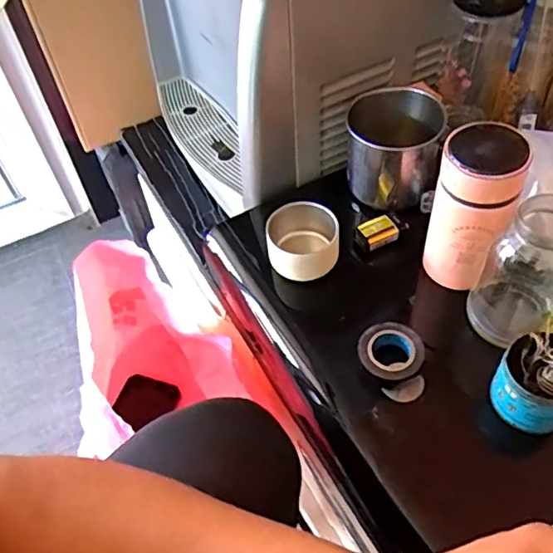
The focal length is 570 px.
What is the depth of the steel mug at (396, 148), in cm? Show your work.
Endpoints: (396, 86), (396, 211)
Real span ≈ 12.6 cm
Span in the image = 211 − 86 = 125 px
Distance = focal length × real span / span in the image = 570 × 12.6 / 125 = 57.5 cm
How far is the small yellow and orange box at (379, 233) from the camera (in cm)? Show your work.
Endpoints: (355, 242), (396, 224)
Real span ≈ 4.3 cm
Span in the image = √((396 − 355)² + (242 − 224)²) = 45 px
Distance = focal length × real span / span in the image = 570 × 4.3 / 45 = 54.5 cm
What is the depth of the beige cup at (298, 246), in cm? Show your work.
Endpoints: (302, 201), (302, 282)
Real span ≈ 7.7 cm
Span in the image = 282 − 201 = 81 px
Distance = focal length × real span / span in the image = 570 × 7.7 / 81 = 54.2 cm
